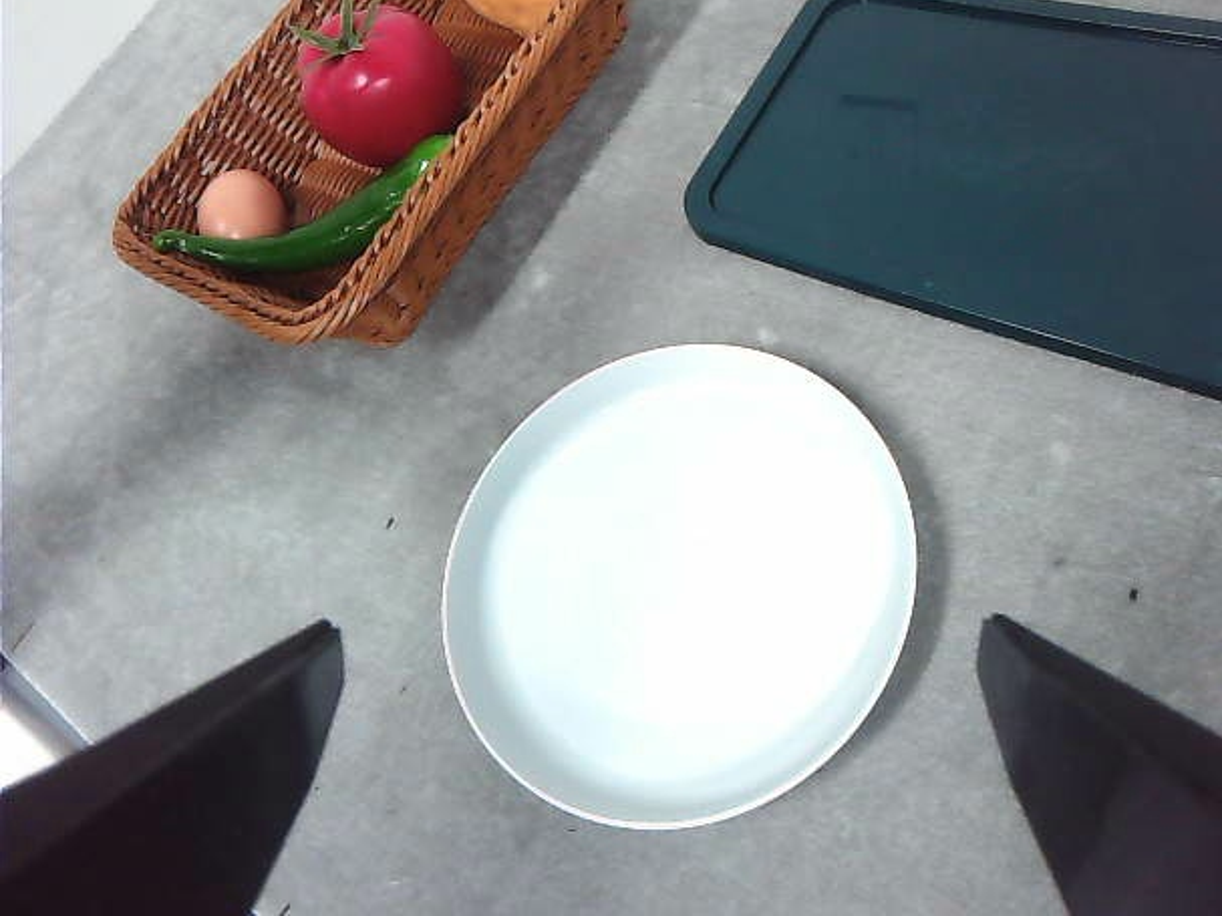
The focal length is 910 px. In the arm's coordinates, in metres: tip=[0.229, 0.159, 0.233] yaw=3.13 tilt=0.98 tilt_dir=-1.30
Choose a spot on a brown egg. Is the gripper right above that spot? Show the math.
Brown egg: pixel (240, 208)
Spot straight below the gripper: (904, 845)
Gap right in the picture ~ -0.292 m
Gap up in the picture ~ 0.310 m
Picture right, in the arm's axes = (cos(yaw), sin(yaw)) = (cos(3.13), sin(3.13)) = (-1.000, 0.012)
Picture up, in the arm's axes = (-sin(yaw), cos(yaw)) = (-0.012, -1.000)
Move = gap right * picture right + gap up * picture up = -0.292 * (-1.000, 0.012) + 0.310 * (-0.012, -1.000) = (0.288, -0.314) m
Goal = tip + move = (0.229, 0.159) + (0.288, -0.314) = (0.517, -0.155) m
Distance to move = sqrt(0.288**2 + (-0.314)**2) = 0.426 m
Lined up (within 0.02 m)? 0.426 >= 0.02, so no
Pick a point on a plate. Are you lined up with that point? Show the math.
Plate: pixel (681, 576)
Spot straight below the gripper: (904, 845)
Gap right in the picture ~ -0.069 m
Gap up in the picture ~ 0.095 m
Picture right, in the arm's axes = (cos(yaw), sin(yaw)) = (cos(3.13), sin(3.13)) = (-1.000, 0.012)
Picture up, in the arm's axes = (-sin(yaw), cos(yaw)) = (-0.012, -1.000)
Move = gap right * picture right + gap up * picture up = -0.069 * (-1.000, 0.012) + 0.095 * (-0.012, -1.000) = (0.068, -0.096) m
Goal = tip + move = (0.229, 0.159) + (0.068, -0.096) = (0.297, 0.063) m
Distance to move = sqrt(0.068**2 + (-0.096)**2) = 0.118 m
Lined up (within 0.02 m)? 0.118 >= 0.02, so no
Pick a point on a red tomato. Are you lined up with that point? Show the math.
Red tomato: pixel (379, 81)
Spot straight below the gripper: (904, 845)
Gap right in the picture ~ -0.199 m
Gap up in the picture ~ 0.349 m
Picture right, in the arm's axes = (cos(yaw), sin(yaw)) = (cos(3.13), sin(3.13)) = (-1.000, 0.012)
Picture up, in the arm's axes = (-sin(yaw), cos(yaw)) = (-0.012, -1.000)
Move = gap right * picture right + gap up * picture up = -0.199 * (-1.000, 0.012) + 0.349 * (-0.012, -1.000) = (0.195, -0.351) m
Goal = tip + move = (0.229, 0.159) + (0.195, -0.351) = (0.424, -0.192) m
Distance to move = sqrt(0.195**2 + (-0.351)**2) = 0.402 m
Lined up (within 0.02 m)? 0.402 >= 0.02, so no
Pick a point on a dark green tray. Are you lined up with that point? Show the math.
Dark green tray: pixel (1017, 170)
Spot straight below the gripper: (904, 845)
Gap right in the picture ~ 0.082 m
Gap up in the picture ~ 0.255 m
Picture right, in the arm's axes = (cos(yaw), sin(yaw)) = (cos(3.13), sin(3.13)) = (-1.000, 0.012)
Picture up, in the arm's axes = (-sin(yaw), cos(yaw)) = (-0.012, -1.000)
Move = gap right * picture right + gap up * picture up = 0.082 * (-1.000, 0.012) + 0.255 * (-0.012, -1.000) = (-0.085, -0.254) m
Goal = tip + move = (0.229, 0.159) + (-0.085, -0.254) = (0.144, -0.095) m
Distance to move = sqrt((-0.085)**2 + (-0.254)**2) = 0.268 m
Lined up (within 0.02 m)? 0.268 >= 0.02, so no
